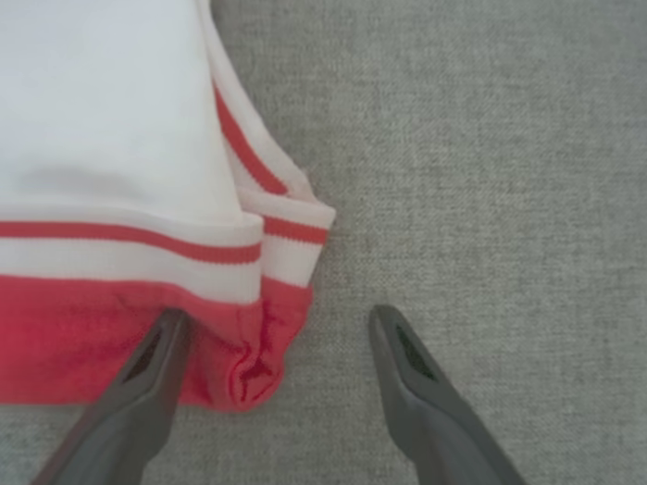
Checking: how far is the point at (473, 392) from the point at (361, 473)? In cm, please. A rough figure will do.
3 cm
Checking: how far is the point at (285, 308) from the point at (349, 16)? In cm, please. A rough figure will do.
7 cm
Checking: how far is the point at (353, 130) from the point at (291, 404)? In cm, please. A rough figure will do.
7 cm
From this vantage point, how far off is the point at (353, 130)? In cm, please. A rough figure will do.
It's roughly 11 cm from the lens.
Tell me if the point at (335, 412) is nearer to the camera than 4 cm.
No
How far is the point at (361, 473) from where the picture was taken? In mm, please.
It's 99 mm away.
